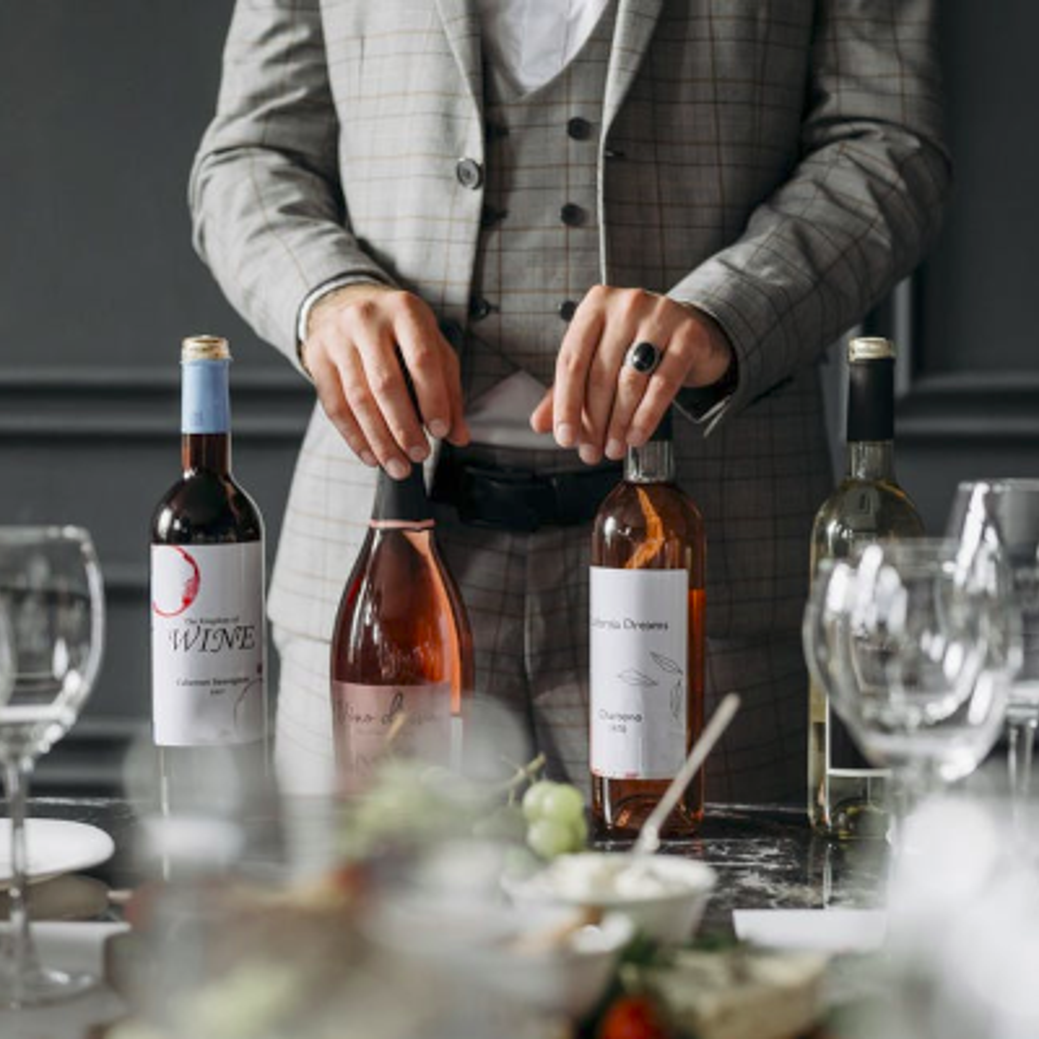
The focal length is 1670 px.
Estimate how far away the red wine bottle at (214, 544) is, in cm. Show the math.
Edges: (193, 334), (193, 794)
Real size ~ 24.9 cm
Size in the image = 794 - 334 = 460 px
Distance = focal length * real size / size in the image = 1670 * 24.9 / 460 = 90.4 cm
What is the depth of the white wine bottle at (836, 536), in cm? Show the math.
Edges: (893, 343), (824, 835)
Real size ~ 28.4 cm
Size in the image = sqrt((893 - 824)**2 + (835 - 343)**2) = 497 px
Distance = focal length * real size / size in the image = 1670 * 28.4 / 497 = 95.4 cm
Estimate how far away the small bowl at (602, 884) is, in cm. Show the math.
Edges: (511, 884), (692, 936)
Real size ~ 7.7 cm
Size in the image = sqrt((692 - 511)**2 + (936 - 884)**2) = 188 px
Distance = focal length * real size / size in the image = 1670 * 7.7 / 188 = 68.4 cm
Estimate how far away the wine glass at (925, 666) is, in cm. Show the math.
Edges: (897, 539), (897, 827)
Real size ~ 12.2 cm
Size in the image = 827 - 539 = 288 px
Distance = focal length * real size / size in the image = 1670 * 12.2 / 288 = 70.7 cm
